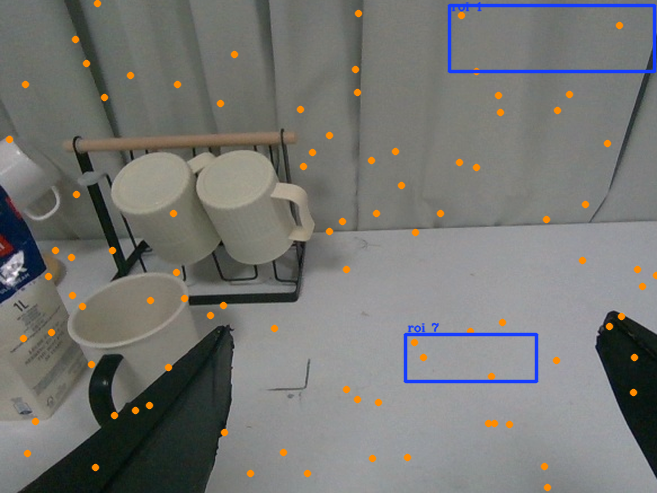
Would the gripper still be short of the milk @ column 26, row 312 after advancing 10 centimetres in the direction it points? yep
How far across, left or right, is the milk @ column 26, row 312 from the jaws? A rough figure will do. 28 centimetres to the left
